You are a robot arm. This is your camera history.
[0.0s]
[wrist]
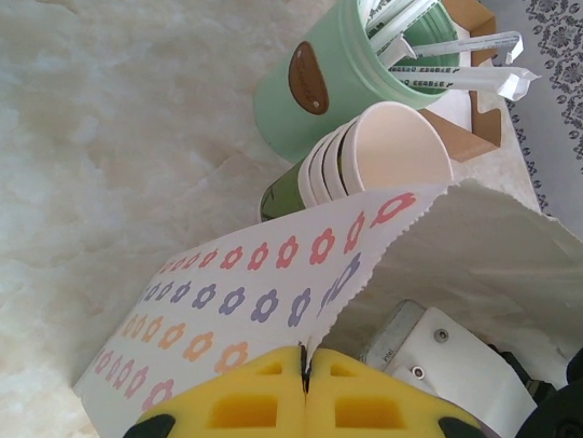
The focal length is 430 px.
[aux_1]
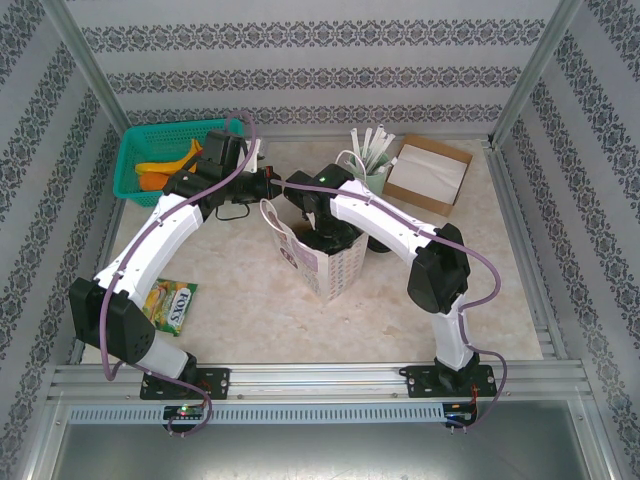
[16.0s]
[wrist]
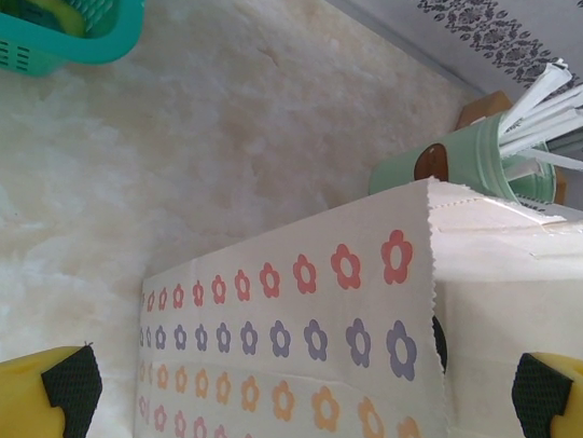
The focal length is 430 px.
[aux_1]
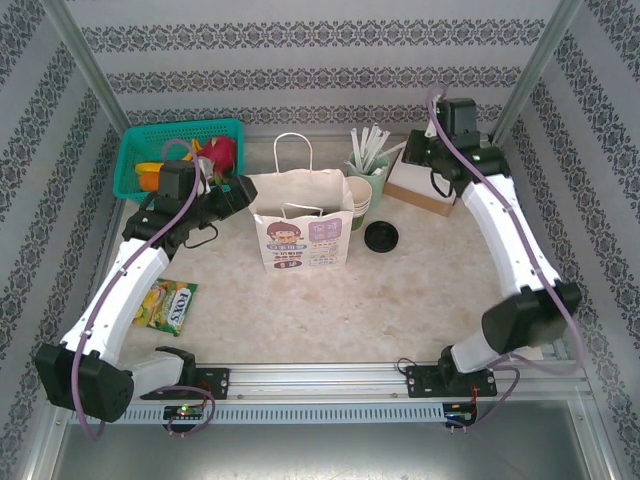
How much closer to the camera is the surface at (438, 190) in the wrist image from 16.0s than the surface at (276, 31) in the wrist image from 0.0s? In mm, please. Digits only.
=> 332
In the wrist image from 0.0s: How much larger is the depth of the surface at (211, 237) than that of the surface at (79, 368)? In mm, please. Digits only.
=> 67
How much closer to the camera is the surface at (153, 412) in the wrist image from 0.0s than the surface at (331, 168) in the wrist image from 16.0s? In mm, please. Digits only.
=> 389
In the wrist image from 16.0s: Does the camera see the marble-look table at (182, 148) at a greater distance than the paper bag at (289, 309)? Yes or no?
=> yes
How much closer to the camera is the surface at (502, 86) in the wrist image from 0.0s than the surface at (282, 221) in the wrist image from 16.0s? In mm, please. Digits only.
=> 136
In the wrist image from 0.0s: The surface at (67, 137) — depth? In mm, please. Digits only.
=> 316
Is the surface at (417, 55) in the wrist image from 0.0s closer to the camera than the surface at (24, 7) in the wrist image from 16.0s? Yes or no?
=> no
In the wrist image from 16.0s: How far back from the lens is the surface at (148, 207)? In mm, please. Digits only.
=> 335
